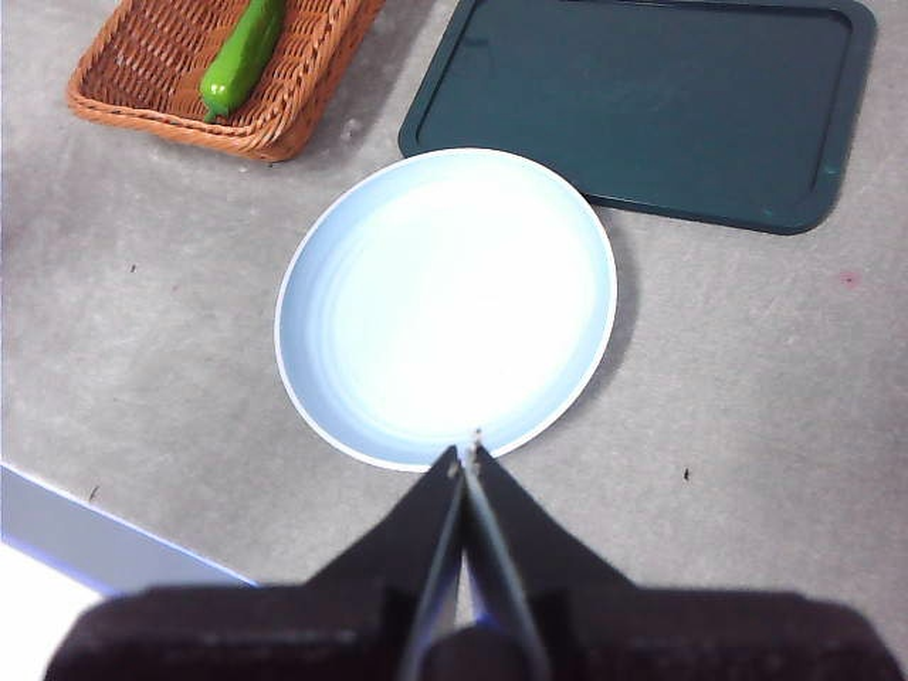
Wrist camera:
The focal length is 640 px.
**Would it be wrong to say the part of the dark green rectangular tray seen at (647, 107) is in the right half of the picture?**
No.

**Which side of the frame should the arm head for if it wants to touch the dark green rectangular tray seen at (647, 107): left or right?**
Right.

